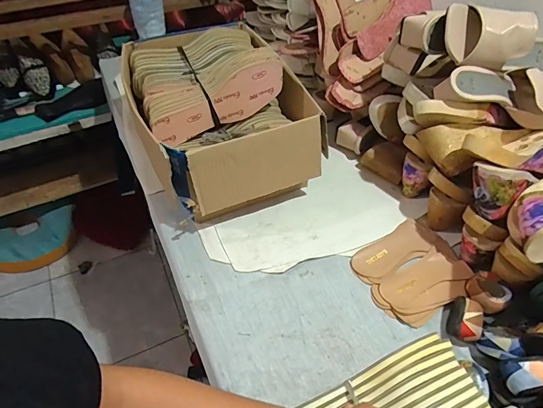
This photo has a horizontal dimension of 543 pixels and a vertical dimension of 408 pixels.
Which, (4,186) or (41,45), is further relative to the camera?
(4,186)

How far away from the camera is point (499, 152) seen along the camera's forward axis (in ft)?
1.80

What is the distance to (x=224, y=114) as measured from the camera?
0.67m

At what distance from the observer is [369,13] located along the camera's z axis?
757mm

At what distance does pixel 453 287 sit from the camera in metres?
0.62

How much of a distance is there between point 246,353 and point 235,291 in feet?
0.32

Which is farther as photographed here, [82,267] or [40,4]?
[82,267]

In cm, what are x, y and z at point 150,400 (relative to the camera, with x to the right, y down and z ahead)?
(-10.6, 17.2, 33.3)

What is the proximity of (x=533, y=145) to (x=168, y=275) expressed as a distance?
1.23 meters

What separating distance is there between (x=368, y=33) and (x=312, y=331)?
558 mm

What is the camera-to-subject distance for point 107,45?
46.74 inches

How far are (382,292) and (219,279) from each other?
10.56 inches

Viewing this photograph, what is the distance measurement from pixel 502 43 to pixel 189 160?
1.603 feet

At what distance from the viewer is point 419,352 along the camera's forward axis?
0.48m

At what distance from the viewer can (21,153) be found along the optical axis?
1.58m

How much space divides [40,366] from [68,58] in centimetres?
104.5

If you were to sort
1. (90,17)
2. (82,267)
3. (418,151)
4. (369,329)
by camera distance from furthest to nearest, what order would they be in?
(82,267), (90,17), (418,151), (369,329)

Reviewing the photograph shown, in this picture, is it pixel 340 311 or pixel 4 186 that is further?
pixel 4 186

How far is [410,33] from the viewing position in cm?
62.0

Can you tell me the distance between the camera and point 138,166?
776 mm

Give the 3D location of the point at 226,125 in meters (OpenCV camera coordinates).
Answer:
(-0.081, -0.141, 0.684)

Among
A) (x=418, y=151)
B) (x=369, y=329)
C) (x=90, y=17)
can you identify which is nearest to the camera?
(x=369, y=329)

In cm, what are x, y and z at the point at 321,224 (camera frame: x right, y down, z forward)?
(9.3, 3.7, 70.4)
